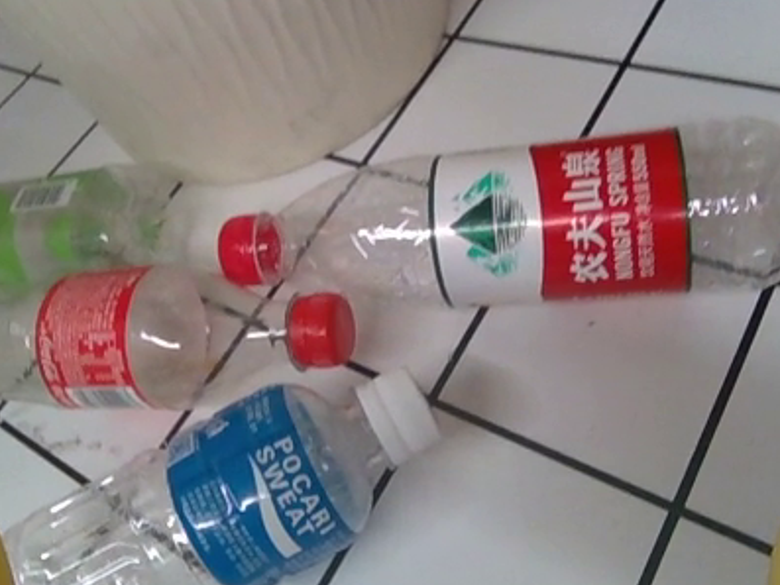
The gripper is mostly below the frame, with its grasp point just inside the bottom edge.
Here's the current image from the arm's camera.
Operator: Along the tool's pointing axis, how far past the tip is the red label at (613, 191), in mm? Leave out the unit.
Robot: 187
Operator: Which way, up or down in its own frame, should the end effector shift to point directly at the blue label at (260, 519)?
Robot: down
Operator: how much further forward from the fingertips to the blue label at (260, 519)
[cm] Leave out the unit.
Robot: 11.9
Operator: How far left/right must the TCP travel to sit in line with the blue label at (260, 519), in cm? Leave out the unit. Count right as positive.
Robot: -3.8
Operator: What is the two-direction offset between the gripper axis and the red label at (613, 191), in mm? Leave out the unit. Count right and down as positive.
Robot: 82, 21
